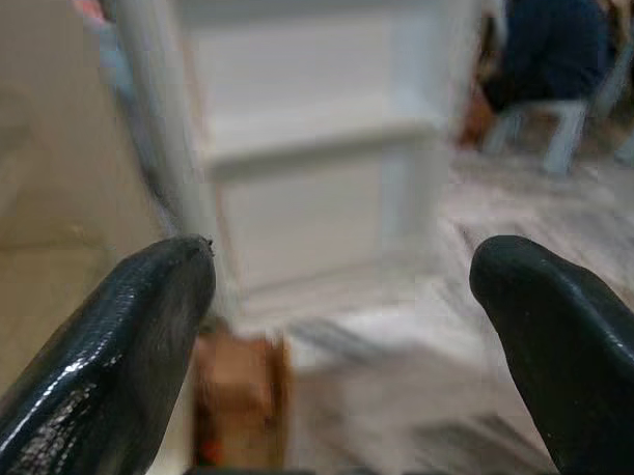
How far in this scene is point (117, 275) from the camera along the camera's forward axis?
0.243 ft

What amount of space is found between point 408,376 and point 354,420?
0.17m

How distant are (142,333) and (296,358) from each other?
0.99 metres

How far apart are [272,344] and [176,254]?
3.154ft

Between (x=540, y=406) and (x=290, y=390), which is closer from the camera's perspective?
(x=540, y=406)

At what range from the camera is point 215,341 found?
2.798 feet

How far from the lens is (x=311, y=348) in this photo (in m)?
1.04

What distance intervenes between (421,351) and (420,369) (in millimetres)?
55

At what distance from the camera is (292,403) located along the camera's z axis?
3.063 ft

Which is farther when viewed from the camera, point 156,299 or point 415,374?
point 415,374

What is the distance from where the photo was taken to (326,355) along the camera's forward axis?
102.5cm

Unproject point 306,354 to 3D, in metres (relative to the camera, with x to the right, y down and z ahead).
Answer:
(-0.025, 0.281, 1.024)

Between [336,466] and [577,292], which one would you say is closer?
[577,292]

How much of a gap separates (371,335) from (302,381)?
215mm

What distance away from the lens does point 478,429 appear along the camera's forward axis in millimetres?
895

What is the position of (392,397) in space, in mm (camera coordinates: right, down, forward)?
(168, 355, 943)

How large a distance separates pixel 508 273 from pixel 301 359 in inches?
38.20

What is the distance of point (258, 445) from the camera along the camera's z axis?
33.97 inches

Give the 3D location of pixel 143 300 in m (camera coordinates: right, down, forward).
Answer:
(-0.028, 0.010, 0.069)

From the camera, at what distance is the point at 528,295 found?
83mm

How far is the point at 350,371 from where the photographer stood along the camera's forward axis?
99.1cm
